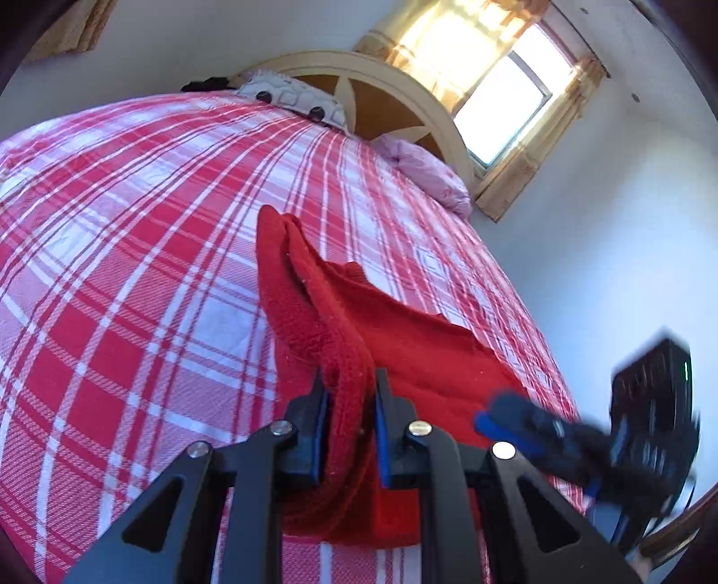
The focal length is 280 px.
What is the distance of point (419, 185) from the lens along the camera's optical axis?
1.137 metres

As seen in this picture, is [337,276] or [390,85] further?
[390,85]

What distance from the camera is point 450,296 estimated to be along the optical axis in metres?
0.452

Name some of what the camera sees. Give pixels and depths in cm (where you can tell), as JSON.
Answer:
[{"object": "white wall", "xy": [605, 246]}, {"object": "red-and-white checked bed cover", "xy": [134, 270], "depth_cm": 15.7}, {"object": "pink pillow", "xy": [426, 175], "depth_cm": 113.2}, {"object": "cream headboard", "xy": [403, 90], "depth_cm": 116.3}, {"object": "folded red knitted garment", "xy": [426, 359], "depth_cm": 26.3}, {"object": "patterned pillow", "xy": [296, 94], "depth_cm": 88.2}]

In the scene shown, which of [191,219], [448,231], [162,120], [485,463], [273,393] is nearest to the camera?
[485,463]

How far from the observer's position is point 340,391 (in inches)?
3.88

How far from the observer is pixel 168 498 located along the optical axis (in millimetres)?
47

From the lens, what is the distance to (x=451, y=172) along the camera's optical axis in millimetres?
1309

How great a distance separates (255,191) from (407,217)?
16.30 inches

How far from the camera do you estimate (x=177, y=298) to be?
169mm

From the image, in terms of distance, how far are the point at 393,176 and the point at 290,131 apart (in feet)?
1.417

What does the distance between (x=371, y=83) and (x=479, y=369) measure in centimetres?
152.8

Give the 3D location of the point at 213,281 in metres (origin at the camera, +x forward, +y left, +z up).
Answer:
(0.198, 0.108, 0.019)

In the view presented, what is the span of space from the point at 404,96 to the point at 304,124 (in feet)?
2.442

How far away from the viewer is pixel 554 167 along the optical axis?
4.468 feet

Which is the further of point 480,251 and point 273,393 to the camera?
point 480,251

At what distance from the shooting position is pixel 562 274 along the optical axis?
1.250 m

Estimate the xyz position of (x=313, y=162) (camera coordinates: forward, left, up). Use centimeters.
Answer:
(54.6, 8.1, 31.6)
